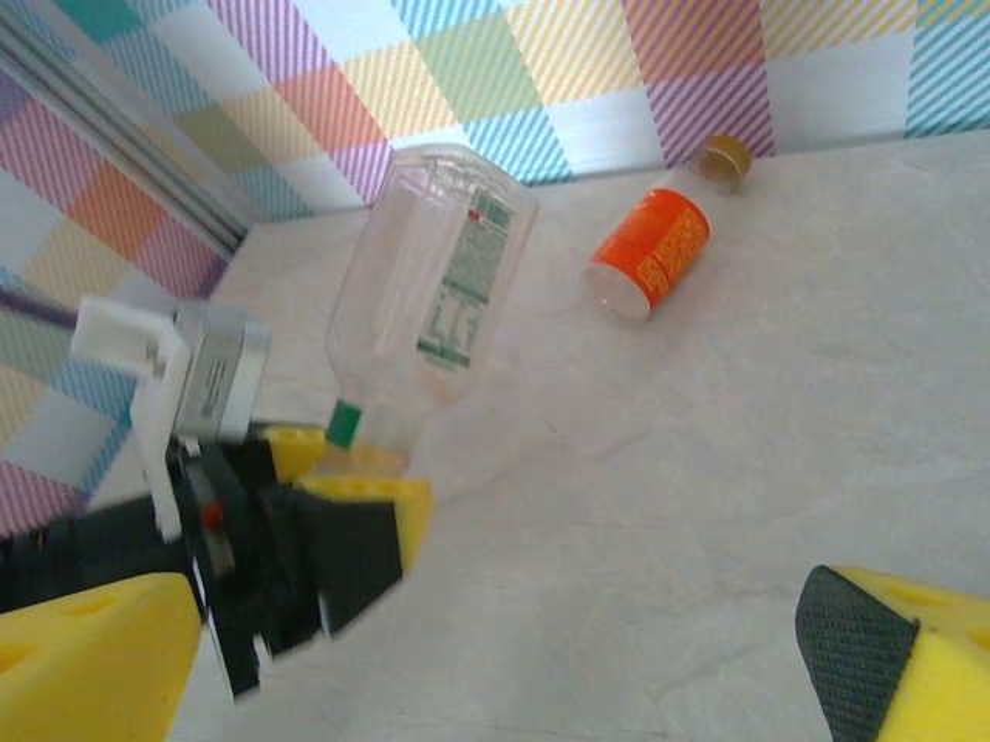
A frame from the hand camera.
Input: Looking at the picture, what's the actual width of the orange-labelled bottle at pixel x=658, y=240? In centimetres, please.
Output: 5.5
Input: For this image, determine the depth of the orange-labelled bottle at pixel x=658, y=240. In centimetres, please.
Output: 42.1
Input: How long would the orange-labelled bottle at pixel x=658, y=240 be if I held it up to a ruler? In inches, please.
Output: 6.6
